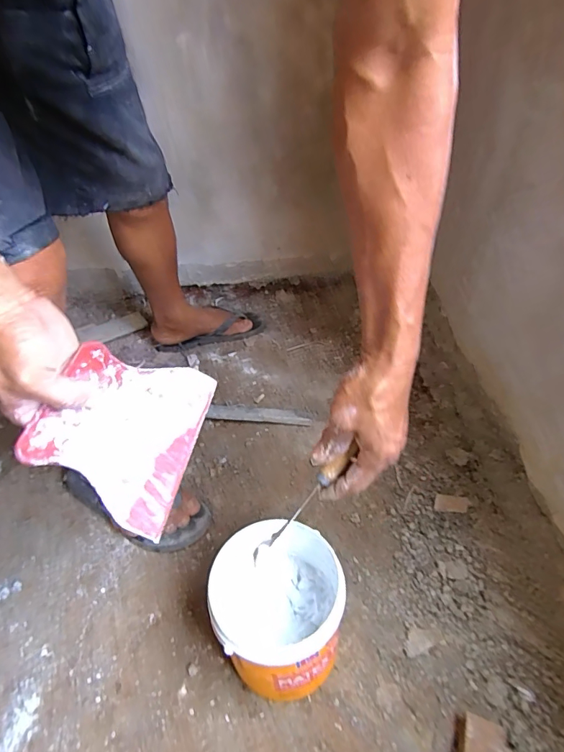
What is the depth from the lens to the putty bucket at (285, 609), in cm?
55.5
